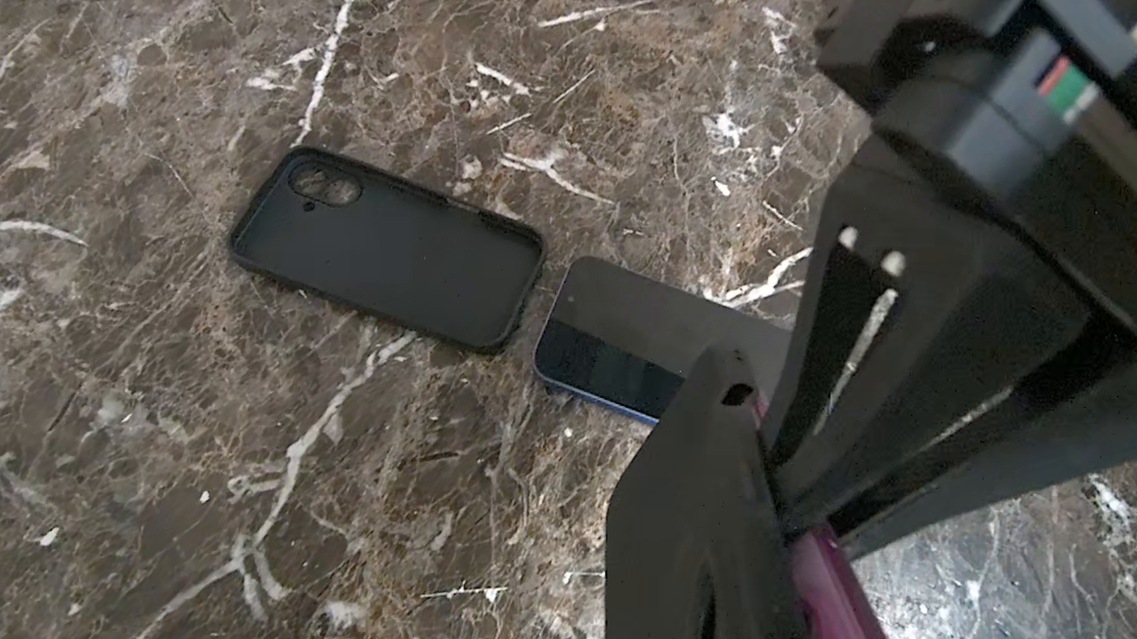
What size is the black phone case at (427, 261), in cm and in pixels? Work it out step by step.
Actual size ≈ 15.3 cm
Edges: (254, 197), (527, 298)
Size in the image = √((527 − 254)² + (298 − 197)²) = 291 px
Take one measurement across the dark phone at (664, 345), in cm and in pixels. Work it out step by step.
Actual size ≈ 6.8 cm
Edges: (637, 417), (684, 292)
Size in the image = √((684 − 637)² + (417 − 292)²) = 134 px
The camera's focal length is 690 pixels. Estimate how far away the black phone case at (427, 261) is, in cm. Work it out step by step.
Depth = focal length × actual size ÷ size in the image = 690 × 15.3 ÷ 291 = 36.3 cm
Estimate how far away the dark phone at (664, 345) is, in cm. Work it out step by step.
Depth = focal length × actual size ÷ size in the image = 690 × 6.8 ÷ 134 = 35.0 cm
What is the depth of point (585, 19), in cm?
46.5
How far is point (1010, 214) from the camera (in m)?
0.10
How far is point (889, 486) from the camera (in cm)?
13.4
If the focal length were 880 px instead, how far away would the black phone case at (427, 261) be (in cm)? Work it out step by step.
Depth = focal length × actual size ÷ size in the image = 880 × 15.3 ÷ 291 = 46.3 cm
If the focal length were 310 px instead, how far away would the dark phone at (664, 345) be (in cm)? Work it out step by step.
Depth = focal length × actual size ÷ size in the image = 310 × 6.8 ÷ 134 = 15.7 cm
